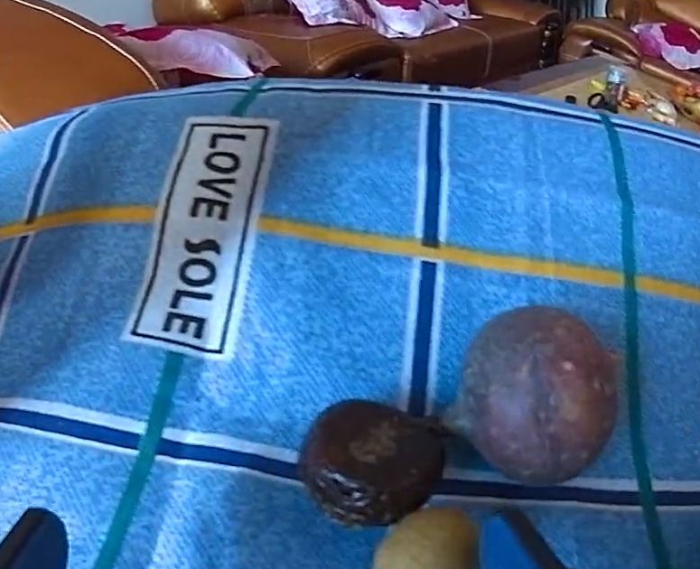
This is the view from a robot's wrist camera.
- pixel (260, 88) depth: 23.4 centimeters.
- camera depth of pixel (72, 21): 79.3 centimeters.
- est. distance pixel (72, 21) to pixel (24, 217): 80.9 centimeters.
